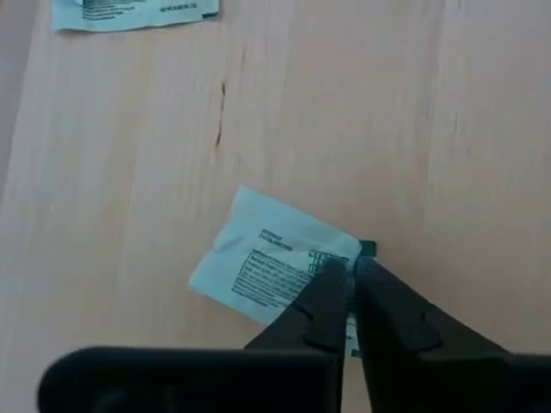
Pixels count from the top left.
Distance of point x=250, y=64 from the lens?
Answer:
around 11.0 centimeters
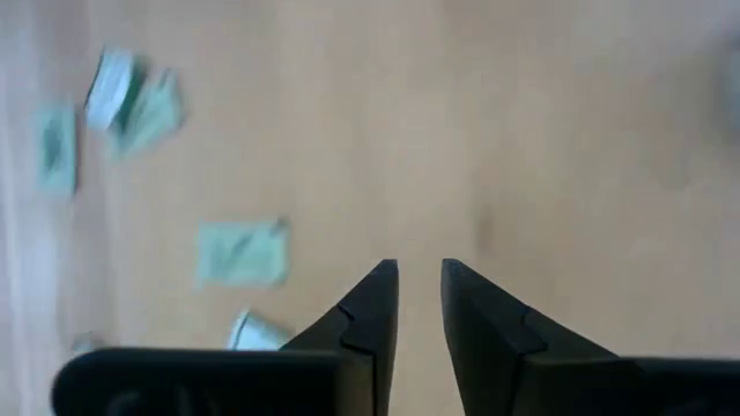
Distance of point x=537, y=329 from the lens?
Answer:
around 6.6 centimeters
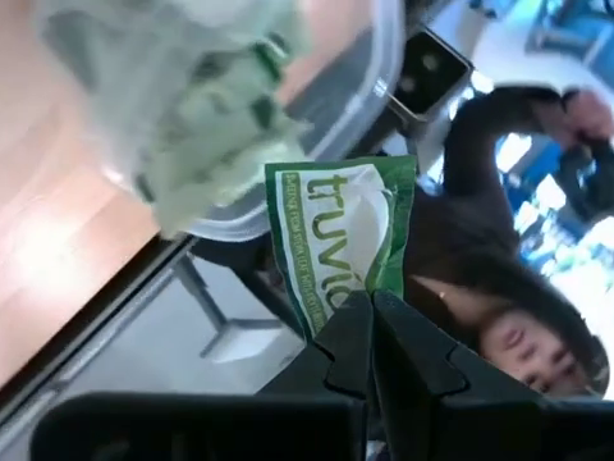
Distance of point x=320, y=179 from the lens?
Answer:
around 10.4 centimeters
